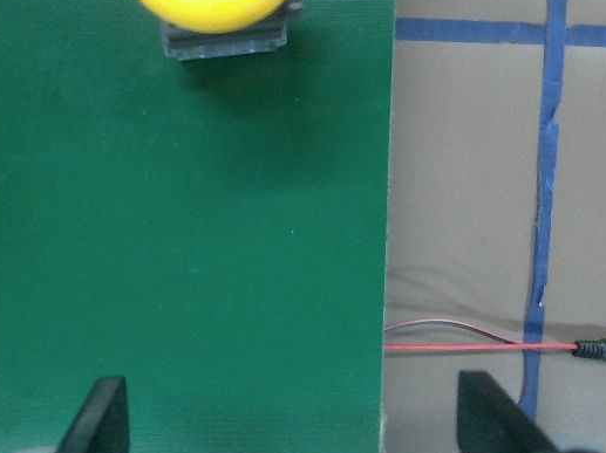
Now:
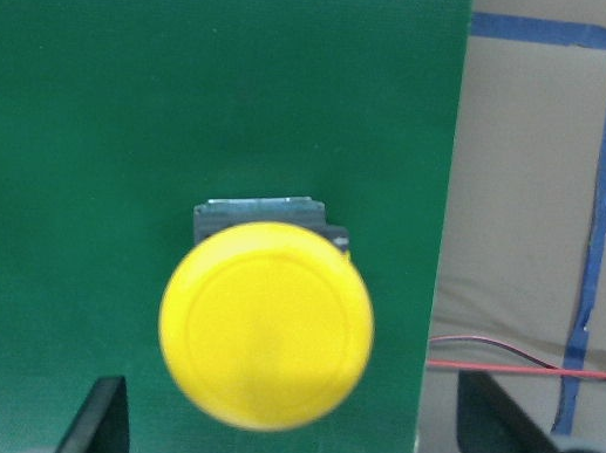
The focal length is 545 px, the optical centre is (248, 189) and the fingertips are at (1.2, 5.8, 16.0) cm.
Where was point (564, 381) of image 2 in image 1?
[526, 354]
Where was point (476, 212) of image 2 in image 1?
[428, 203]
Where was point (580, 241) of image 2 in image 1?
[528, 223]
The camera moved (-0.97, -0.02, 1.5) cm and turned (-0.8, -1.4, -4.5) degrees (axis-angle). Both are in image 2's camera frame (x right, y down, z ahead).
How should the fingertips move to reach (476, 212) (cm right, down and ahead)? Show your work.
In image 1: (428, 203)
Lens distortion: small
With the camera's turn undone = (428, 203) rotated by (0.8, 1.4, 4.5) degrees = (441, 210)
Disparity in x = 441 - 476 = -35 px
Pixels from centre = 441 - 248 = 193 px
Depth = (focal length * move right - pixels from centre * move ahead) / disparity = (545 * (-0.97) - 193 * 1.5) / (-35) = (-528.65 - 289.5) / (-35) = -818.15 / (-35) = 23.4 cm
Right of the camera = (x - centre x) * depth / focal length = (476 - 248) * 23.4 / 545 = 9.8 cm
Down from the camera = (y - centre y) * depth / focal length = (212 - 189) * 23.4 / 545 = 1.0 cm
From the fingertips = (right, down, depth) - fingertips = (9.8, 1.0, 23.4) - (1.2, 5.8, 16.0) = (8.6, -4.8, 7.4) cm
Between the fingers? no
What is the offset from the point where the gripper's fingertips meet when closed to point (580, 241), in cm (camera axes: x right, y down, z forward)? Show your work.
In image 1: (528, 223)
Lens distortion: small
With the camera's turn undone = (528, 223) rotated by (0.8, 1.4, 4.5) degrees = (541, 238)
Disparity in x = 541 - 580 = -39 px
Pixels from centre = 541 - 248 = 293 px
Depth = (focal length * move right - pixels from centre * move ahead) / disparity = (545 * (-0.97) - 293 * 1.5) / (-39) = (-528.65 - 439.5) / (-39) = -968.15 / (-39) = 24.8 cm
Right of the camera = (x - centre x) * depth / focal length = (580 - 248) * 24.8 / 545 = 15.1 cm
Down from the camera = (y - centre y) * depth / focal length = (241 - 189) * 24.8 / 545 = 2.4 cm
From the fingertips = (right, down, depth) - fingertips = (15.1, 2.4, 24.8) - (1.2, 5.8, 16.0) = (13.9, -3.4, 8.8) cm
Between the fingers? no
